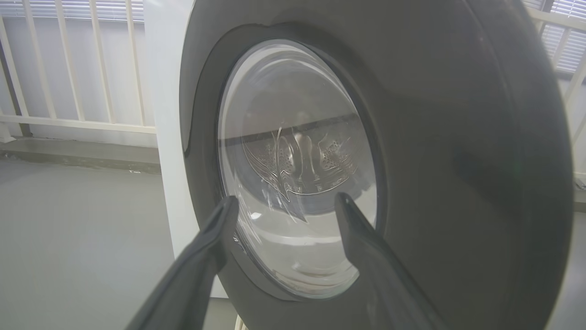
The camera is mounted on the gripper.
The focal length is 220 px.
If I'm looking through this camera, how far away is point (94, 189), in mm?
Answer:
1078 mm
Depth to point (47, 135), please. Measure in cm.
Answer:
138.6 cm
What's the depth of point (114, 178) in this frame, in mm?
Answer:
1212 mm
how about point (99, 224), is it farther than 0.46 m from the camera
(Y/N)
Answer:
Y
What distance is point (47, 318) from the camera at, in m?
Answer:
0.512 m
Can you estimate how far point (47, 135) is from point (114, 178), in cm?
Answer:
70.0 cm
